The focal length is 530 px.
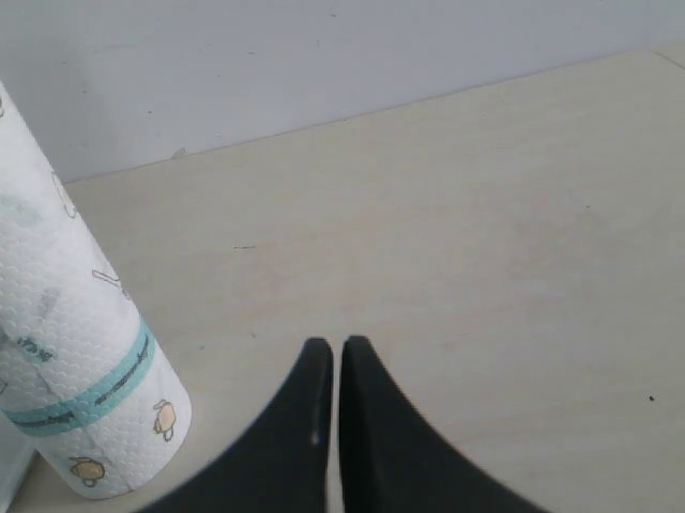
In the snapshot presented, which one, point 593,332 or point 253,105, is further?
point 253,105

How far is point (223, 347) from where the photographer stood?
0.39 meters

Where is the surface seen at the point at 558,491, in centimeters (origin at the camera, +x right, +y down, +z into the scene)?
(10.3, 12.2, 25.4)

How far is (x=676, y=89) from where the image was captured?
0.54 metres

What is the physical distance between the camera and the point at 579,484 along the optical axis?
0.832ft

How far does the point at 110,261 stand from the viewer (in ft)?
1.72

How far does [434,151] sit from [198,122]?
1.006 ft

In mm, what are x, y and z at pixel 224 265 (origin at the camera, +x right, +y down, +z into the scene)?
(-104, 28, 472)

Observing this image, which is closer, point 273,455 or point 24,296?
point 273,455

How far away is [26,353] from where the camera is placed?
0.810 ft

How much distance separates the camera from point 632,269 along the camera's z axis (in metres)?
0.36

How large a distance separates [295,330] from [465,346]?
4.76 inches

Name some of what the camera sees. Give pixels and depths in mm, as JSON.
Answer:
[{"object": "towel roll", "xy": [75, 354], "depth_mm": 260}]

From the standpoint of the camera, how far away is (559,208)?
42.6 centimetres

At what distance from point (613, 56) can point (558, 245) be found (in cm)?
37.1

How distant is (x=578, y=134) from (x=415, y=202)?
6.98 inches

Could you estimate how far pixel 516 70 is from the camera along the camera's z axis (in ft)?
2.12

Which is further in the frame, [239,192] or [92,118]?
[92,118]
